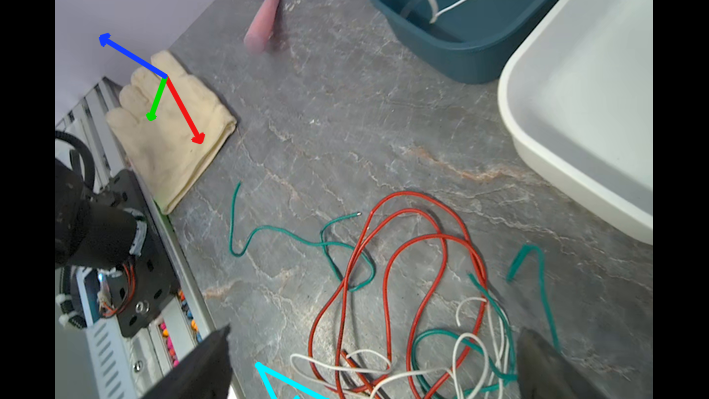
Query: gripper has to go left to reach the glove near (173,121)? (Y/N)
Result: Y
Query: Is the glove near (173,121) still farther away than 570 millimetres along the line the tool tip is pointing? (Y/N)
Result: N
